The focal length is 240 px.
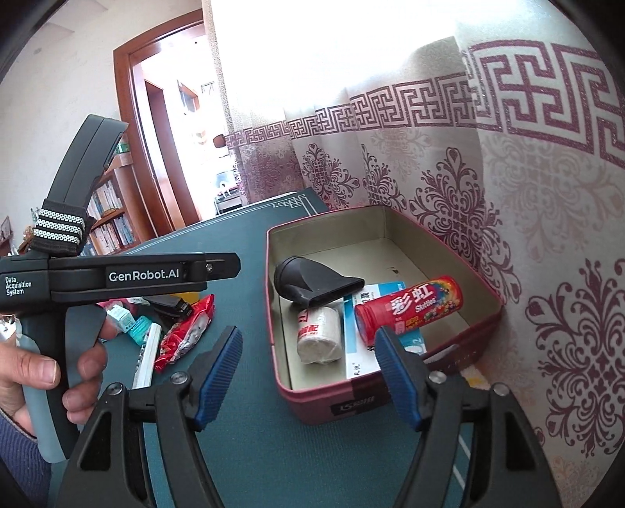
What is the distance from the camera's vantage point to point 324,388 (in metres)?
0.13

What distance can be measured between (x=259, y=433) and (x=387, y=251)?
27.6cm

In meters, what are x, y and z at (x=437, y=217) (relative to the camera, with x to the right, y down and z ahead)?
(0.142, -0.056, 0.233)

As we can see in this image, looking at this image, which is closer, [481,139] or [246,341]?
[481,139]

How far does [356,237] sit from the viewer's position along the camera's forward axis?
1.168ft

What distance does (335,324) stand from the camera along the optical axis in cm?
19.6

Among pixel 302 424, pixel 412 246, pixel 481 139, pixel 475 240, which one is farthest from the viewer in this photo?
pixel 412 246

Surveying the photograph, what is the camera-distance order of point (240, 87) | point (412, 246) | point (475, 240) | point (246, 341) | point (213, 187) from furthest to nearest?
1. point (213, 187)
2. point (240, 87)
3. point (412, 246)
4. point (246, 341)
5. point (475, 240)

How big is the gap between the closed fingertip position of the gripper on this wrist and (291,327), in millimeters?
120

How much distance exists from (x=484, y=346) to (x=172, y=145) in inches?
111.01

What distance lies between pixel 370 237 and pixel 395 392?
0.30 m

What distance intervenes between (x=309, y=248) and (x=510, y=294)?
10.79 inches

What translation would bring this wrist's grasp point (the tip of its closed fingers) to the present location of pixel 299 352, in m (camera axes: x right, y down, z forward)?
(-0.008, 0.032, 0.057)

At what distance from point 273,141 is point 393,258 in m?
0.53

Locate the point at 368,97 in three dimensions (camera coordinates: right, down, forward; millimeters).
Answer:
(72, -206, 229)

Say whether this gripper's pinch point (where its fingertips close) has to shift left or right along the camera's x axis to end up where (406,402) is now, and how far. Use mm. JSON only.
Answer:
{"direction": "right", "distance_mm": 33}

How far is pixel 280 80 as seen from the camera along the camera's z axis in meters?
0.45

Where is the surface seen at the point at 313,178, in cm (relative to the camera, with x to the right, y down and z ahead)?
(1.4, -22.7, 58.1)

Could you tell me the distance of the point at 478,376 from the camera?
0.15 metres

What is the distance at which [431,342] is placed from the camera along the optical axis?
0.19 metres

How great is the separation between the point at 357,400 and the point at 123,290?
0.15 metres

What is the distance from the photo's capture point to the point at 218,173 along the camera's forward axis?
9.475 ft

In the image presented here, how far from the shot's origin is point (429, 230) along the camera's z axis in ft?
0.82

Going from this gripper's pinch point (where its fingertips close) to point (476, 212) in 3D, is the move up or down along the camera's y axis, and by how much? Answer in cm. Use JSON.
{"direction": "up", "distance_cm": 8.7}

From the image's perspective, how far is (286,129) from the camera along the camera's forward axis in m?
0.62

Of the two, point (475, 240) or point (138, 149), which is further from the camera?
point (138, 149)

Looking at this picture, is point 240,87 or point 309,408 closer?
point 309,408
